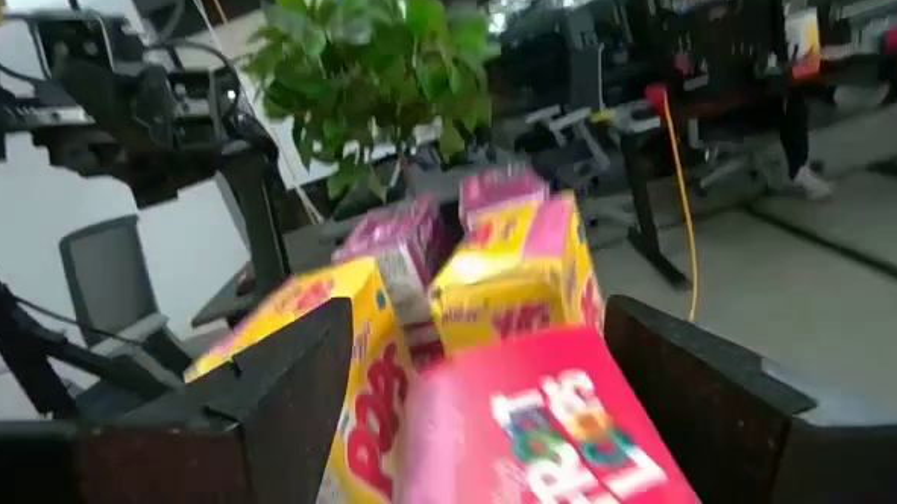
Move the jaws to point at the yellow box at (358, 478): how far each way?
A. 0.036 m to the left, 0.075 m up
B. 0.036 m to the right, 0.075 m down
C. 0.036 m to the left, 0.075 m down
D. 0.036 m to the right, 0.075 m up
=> C.
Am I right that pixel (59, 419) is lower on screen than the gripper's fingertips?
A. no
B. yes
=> B.
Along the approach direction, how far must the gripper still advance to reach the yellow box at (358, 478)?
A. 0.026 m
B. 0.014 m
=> A.
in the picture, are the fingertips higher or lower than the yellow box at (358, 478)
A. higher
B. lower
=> A.
